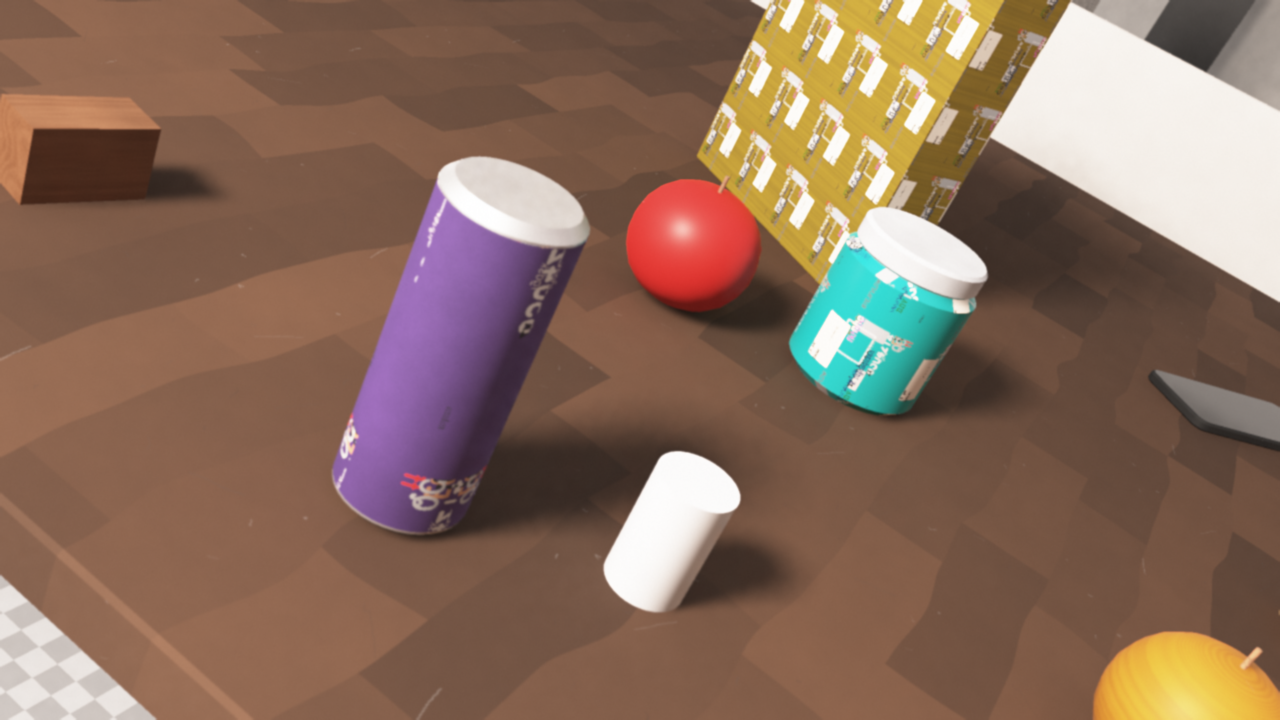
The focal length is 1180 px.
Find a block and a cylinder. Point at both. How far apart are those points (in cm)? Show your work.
Block: pixel (75, 148), depth ~ 50.8 cm
Cylinder: pixel (671, 531), depth ~ 43.6 cm
Difference across the image ~ 29.8 cm
Depth difference = 50.8 - 43.6 = 7.2 cm
Total distance = sqrt(difference across the image**2 + depth difference**2) = sqrt(29.8**2 + 7.2**2) = 30.7 cm
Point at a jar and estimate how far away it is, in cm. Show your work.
Location: (887, 312)
Edges: (838, 400), (936, 227)
Size in the image = sqrt((936 - 838)**2 + (400 - 227)**2) = 199 px
True size ~ 11.5 cm
Distance from the camera = focal length * true size / size in the image = 1180 * 11.5 / 199 = 68.2 cm
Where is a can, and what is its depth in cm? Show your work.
Location: (458, 343)
Edges: (394, 531), (527, 168)
Size in the image = sqrt((527 - 394)**2 + (531 - 168)**2) = 387 px
True size ~ 13.9 cm
Distance from the camera = focal length * true size / size in the image = 1180 * 13.9 / 387 = 42.4 cm
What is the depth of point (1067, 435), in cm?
77.3
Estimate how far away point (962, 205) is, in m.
1.150
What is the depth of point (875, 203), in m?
0.776
